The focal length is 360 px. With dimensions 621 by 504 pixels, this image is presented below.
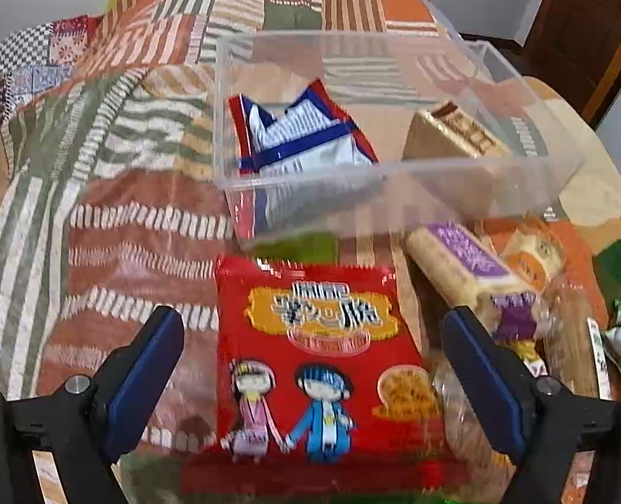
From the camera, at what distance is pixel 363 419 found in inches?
4.16

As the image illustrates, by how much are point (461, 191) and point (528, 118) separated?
11.7 centimetres

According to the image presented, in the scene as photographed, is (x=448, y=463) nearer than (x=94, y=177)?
Yes

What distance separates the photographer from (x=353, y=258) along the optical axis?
0.231 meters

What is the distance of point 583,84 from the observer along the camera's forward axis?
1.438 meters

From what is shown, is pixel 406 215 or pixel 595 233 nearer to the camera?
pixel 406 215

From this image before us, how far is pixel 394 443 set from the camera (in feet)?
0.330

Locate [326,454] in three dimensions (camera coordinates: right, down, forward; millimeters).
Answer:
(4, 60, 95)

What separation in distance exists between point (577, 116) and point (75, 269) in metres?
0.537

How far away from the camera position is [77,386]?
68mm

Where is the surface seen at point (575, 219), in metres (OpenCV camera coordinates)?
(0.245, -0.023, 0.269)

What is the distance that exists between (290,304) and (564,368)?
15.2cm

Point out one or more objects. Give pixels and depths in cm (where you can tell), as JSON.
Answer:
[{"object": "blue-and-white packet", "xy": [296, 138], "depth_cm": 20.9}, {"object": "tan wrapped bar", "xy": [455, 135], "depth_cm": 22.3}, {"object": "red cartoon snack bag", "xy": [314, 350], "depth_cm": 13.0}, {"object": "patchwork bedspread", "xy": [90, 162], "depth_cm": 24.3}, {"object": "clear plastic bin", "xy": [390, 177]}, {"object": "purple-labelled bar", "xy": [471, 263], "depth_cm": 17.7}]

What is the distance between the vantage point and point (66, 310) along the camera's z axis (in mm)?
210

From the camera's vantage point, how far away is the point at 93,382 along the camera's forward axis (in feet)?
0.230

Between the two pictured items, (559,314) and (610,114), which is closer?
(559,314)

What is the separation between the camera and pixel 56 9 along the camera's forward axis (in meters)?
0.941

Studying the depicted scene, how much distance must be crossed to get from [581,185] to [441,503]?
33.6 cm
